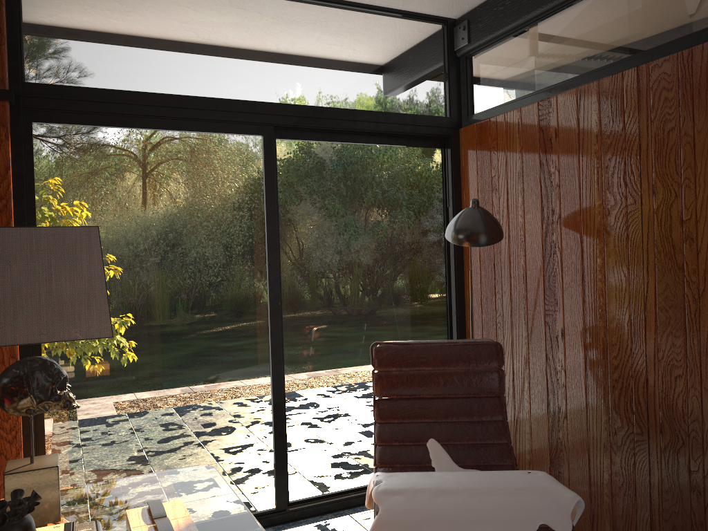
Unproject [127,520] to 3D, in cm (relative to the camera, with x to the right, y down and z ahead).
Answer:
(-54, 61, 146)

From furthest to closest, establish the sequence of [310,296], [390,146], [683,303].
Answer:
[390,146]
[310,296]
[683,303]

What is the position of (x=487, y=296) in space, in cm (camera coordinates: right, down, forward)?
(71, 16, 324)

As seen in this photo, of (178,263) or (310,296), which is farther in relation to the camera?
(310,296)

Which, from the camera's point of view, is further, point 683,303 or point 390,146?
point 390,146

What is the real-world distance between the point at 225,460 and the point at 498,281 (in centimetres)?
160

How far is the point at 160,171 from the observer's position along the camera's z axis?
2.73 metres

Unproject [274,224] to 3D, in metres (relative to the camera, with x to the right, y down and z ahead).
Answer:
(-0.38, -0.20, 2.96)

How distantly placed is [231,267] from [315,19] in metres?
1.31

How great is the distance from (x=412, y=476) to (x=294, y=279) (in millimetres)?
1318

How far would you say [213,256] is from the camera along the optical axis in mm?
2832

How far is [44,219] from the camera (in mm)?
2532

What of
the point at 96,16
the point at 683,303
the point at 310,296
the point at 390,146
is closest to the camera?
the point at 683,303

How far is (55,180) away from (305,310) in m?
1.27

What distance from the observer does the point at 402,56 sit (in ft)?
10.7

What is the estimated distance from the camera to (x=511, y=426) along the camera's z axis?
3.10 metres

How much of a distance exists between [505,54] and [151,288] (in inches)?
81.4

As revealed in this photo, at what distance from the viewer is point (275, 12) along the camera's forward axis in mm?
2970

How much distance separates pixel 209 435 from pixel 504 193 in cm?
185

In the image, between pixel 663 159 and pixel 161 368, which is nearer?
pixel 663 159

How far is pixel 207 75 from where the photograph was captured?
283 centimetres

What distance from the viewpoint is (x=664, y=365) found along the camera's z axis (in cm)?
230

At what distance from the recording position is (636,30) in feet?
7.88
